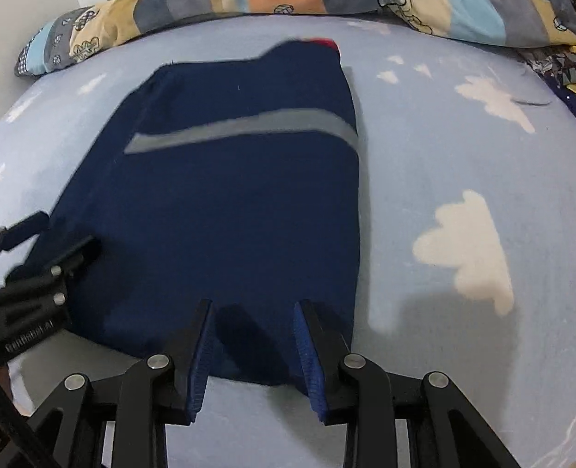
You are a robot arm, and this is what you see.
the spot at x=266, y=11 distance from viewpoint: 49cm
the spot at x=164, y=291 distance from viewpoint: 15cm
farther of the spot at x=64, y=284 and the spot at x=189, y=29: The spot at x=189, y=29
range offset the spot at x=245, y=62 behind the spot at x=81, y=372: 11cm
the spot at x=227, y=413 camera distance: 14cm
